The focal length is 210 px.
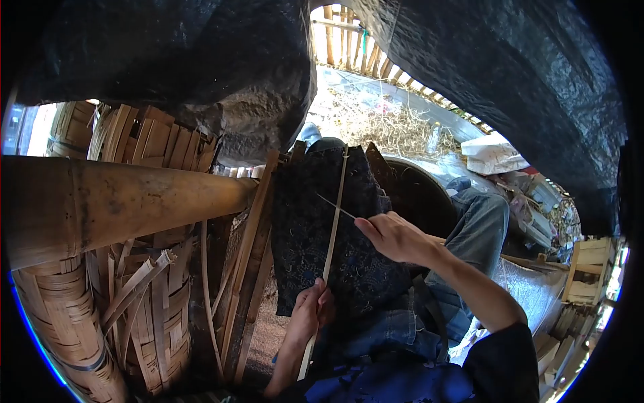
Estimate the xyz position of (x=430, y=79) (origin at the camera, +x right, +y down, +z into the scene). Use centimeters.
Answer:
(35.0, -35.3, 50.0)

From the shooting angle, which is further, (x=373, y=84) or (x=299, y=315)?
(x=373, y=84)

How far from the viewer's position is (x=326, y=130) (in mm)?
1017

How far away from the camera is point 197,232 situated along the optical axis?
45.5cm

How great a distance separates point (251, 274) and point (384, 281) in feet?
1.04

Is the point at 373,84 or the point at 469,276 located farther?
the point at 373,84

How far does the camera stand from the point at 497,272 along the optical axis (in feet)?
1.37

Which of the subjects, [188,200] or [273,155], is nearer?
[188,200]

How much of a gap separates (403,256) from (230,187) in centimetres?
31.7

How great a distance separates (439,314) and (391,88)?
106.4 centimetres

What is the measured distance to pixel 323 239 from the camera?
13.74 inches

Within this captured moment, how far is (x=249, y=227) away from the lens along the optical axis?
45.4 centimetres

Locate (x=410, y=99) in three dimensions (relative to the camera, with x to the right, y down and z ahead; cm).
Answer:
(50.1, -50.5, 94.8)

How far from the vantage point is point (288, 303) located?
0.35 m

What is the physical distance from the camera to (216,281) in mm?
504

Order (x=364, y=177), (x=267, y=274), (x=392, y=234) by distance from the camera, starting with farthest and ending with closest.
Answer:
(x=267, y=274)
(x=364, y=177)
(x=392, y=234)

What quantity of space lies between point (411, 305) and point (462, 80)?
1.927 feet

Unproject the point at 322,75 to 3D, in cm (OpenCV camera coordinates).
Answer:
(2.4, -64.9, 100.8)

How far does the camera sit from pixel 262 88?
50.9 centimetres

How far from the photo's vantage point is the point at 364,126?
0.94 meters

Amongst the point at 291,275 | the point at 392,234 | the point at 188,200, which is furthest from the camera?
the point at 291,275

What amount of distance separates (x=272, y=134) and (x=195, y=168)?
14.34 inches

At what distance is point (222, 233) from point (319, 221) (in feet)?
1.03
